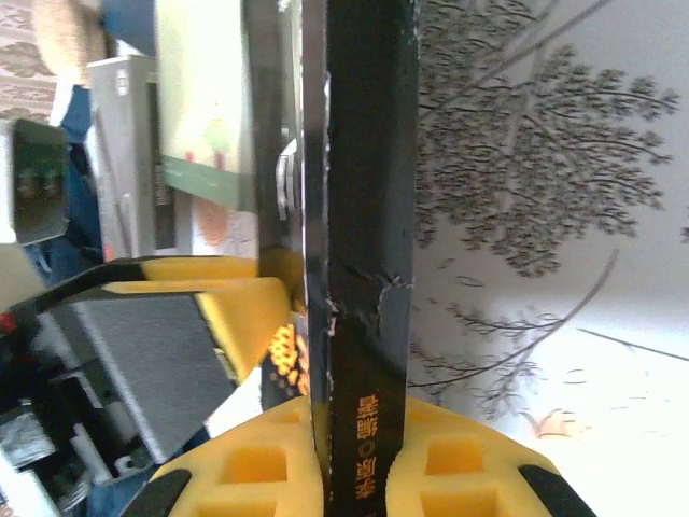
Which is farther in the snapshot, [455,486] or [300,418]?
[300,418]

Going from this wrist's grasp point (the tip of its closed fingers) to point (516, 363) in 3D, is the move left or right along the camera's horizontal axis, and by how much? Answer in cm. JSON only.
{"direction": "right", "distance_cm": 4.8}

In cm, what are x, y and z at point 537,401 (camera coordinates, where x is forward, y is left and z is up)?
(12.0, -5.4, -4.1)

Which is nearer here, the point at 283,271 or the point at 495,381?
the point at 495,381

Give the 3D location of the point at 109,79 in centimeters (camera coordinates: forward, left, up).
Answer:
(24.9, 14.3, 10.7)

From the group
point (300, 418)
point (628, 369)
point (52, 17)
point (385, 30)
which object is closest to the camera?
point (385, 30)

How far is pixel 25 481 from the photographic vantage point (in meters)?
0.125

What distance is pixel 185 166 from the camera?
233mm

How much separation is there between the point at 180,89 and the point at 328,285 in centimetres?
20.7

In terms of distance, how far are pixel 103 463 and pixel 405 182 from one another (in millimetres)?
140

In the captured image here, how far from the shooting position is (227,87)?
0.628ft

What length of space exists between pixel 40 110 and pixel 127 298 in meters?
0.641

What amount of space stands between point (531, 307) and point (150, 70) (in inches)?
8.99

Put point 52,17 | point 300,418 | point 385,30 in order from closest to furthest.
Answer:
point 385,30, point 300,418, point 52,17

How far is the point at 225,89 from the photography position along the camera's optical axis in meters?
0.193

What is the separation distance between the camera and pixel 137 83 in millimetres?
229

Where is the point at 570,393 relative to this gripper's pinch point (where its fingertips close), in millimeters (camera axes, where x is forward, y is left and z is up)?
(19, -59, -1)

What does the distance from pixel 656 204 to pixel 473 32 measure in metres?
0.067

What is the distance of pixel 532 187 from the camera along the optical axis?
11.2 cm

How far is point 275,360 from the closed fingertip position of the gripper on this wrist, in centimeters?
9.8

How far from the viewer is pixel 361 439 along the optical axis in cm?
6.7

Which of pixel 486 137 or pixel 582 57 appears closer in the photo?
pixel 582 57

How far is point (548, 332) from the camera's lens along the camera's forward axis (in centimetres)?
11.5

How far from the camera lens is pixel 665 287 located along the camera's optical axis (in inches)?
3.69

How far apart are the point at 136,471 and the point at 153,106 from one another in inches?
7.49

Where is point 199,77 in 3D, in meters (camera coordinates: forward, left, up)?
(0.207, 0.073, 0.090)

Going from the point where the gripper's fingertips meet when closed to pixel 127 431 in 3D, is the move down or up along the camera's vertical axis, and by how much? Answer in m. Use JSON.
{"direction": "down", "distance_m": 0.023}
